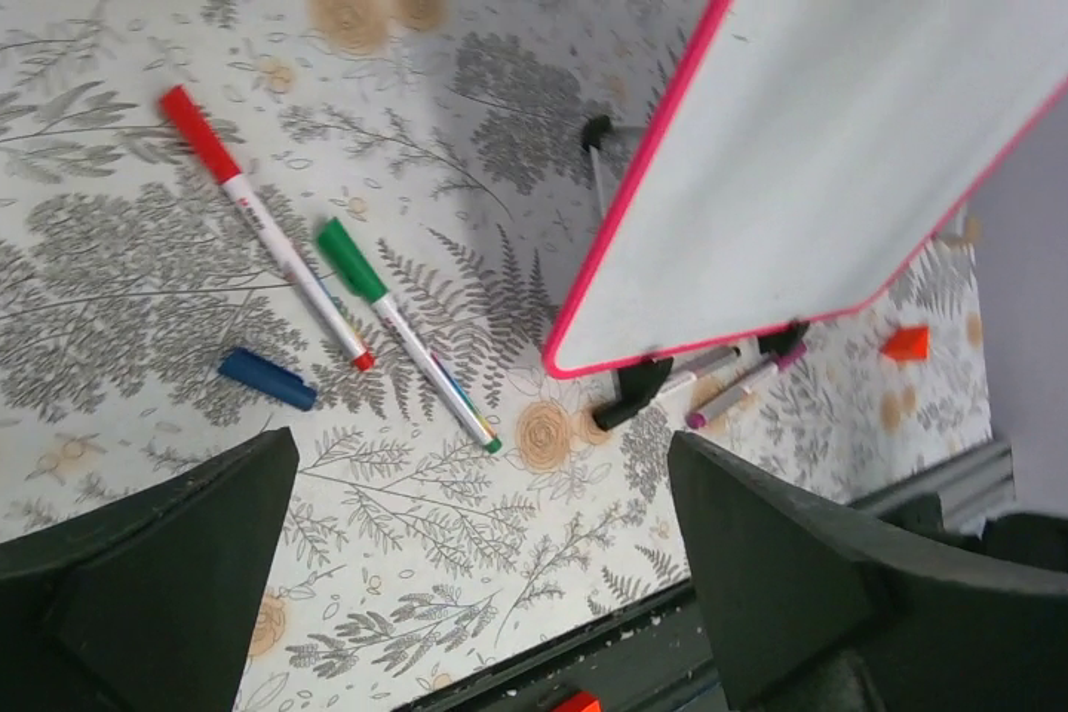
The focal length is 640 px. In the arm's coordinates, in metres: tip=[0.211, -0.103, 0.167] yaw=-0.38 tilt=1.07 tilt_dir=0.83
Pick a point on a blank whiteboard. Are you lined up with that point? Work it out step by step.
Blank whiteboard: pixel (844, 107)
Going straight down, the gripper lands at: (285, 429)
Error right in the picture ≈ 0.215 m
Error up in the picture ≈ 0.152 m
Picture right, in the arm's axes = (cos(yaw), sin(yaw)) = (cos(-0.38), sin(-0.38)) = (0.929, -0.371)
Picture up, in the arm's axes = (-sin(yaw), cos(yaw)) = (0.371, 0.929)
Move = error right × picture right + error up × picture up = 0.215 × (0.929, -0.371) + 0.152 × (0.371, 0.929) = (0.256, 0.061) m
New position = tip + move = (0.211, -0.103) + (0.256, 0.061) = (0.467, -0.042) m
Length of the move = √(0.256² + 0.061²) = 0.263 m
Lined up (within 0.02 m)? 0.263 ≥ 0.02, so no
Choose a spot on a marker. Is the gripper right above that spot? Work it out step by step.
Marker: pixel (186, 117)
Going straight down, the gripper lands at: (285, 429)
Error right in the picture ≈ -0.048 m
Error up in the picture ≈ 0.125 m
Picture right, in the arm's axes = (cos(yaw), sin(yaw)) = (cos(-0.38), sin(-0.38)) = (0.929, -0.371)
Picture up, in the arm's axes = (-sin(yaw), cos(yaw)) = (0.371, 0.929)
Move = error right × picture right + error up × picture up = -0.048 × (0.929, -0.371) + 0.125 × (0.371, 0.929) = (0.002, 0.134) m
New position = tip + move = (0.211, -0.103) + (0.002, 0.134) = (0.213, 0.031) m
Length of the move = √(0.002² + 0.134²) = 0.134 m
Lined up (within 0.02 m)? 0.134 ≥ 0.02, so no
